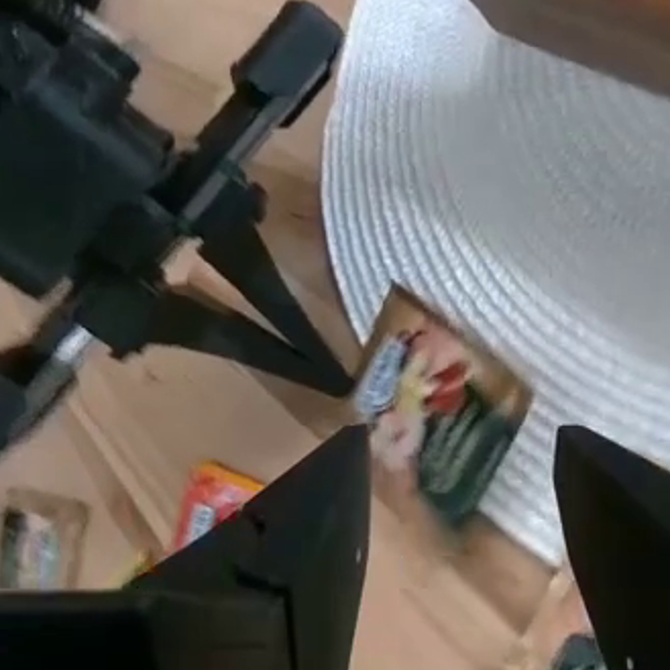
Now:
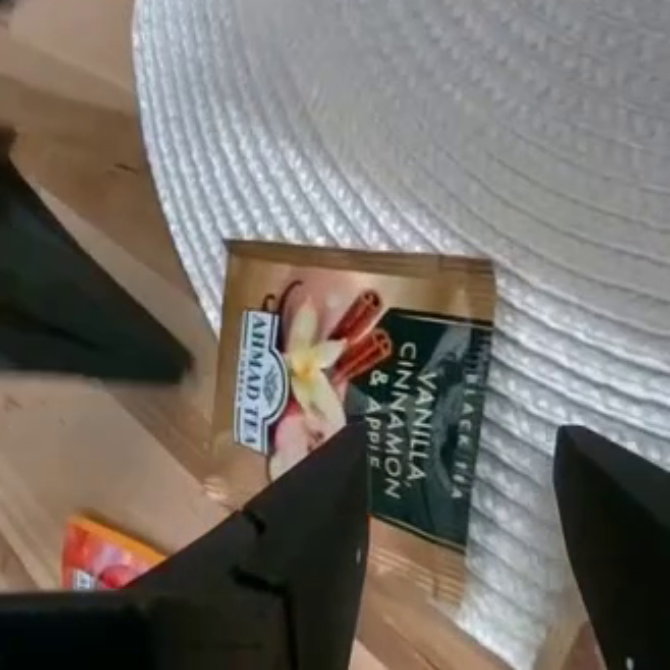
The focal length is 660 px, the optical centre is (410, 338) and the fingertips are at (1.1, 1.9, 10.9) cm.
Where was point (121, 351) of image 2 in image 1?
[311, 359]
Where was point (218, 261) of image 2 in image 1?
[369, 289]
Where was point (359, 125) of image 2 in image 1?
[490, 215]
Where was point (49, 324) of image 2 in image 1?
[268, 331]
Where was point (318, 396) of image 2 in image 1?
[412, 409]
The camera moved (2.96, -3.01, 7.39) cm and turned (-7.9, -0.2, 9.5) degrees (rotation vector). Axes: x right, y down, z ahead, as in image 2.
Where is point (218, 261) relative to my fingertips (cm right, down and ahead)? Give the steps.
Same point in image 1: (369, 289)
Lens distortion: small
With the camera's turn undone = (369, 289) rotated by (7.9, 0.2, -9.5) degrees = (355, 204)
Parallax in x = 355 - 218 = 137 px
Pixels from centre = 355 - 410 = -55 px
Depth = (focal length × move right - pixels from centre × move ahead) / parallax = (660 × 2.96 - (-55) × 7.39) / 137 = (1953.6 - (-406.45)) / 137 = 2360.05 / 137 = 17.2 cm
Right of the camera = (x - centre x) × depth / focal length = (218 - 410) × 17.2 / 660 = -5.0 cm
Down from the camera = (y - centre y) × depth / focal length = (261 - 338) × 17.2 / 660 = -2.0 cm
Offset = (right, down, depth) - fingertips = (-5.0, -2.0, 17.2) - (1.1, 1.9, 10.9) = (-6.1, -3.9, 6.3) cm
Between the fingers? no
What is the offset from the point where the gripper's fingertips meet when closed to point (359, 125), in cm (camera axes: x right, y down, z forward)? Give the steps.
Same point in image 1: (490, 215)
Lens distortion: small
With the camera's turn undone = (490, 215) rotated by (7.9, 0.2, -9.5) degrees = (465, 106)
Parallax in x = 465 - 359 = 106 px
Pixels from centre = 465 - 410 = 55 px
Depth = (focal length × move right - pixels from centre × move ahead) / parallax = (660 × 2.96 - 55 × 7.39) / 106 = (1953.6 - 406.45) / 106 = 1547.15 / 106 = 14.6 cm
Right of the camera = (x - centre x) × depth / focal length = (359 - 410) × 14.6 / 660 = -1.1 cm
Down from the camera = (y - centre y) × depth / focal length = (125 - 338) × 14.6 / 660 = -4.7 cm
Offset = (right, down, depth) - fingertips = (-1.1, -4.7, 14.6) - (1.1, 1.9, 10.9) = (-2.2, -6.6, 3.7) cm
Between the fingers? no
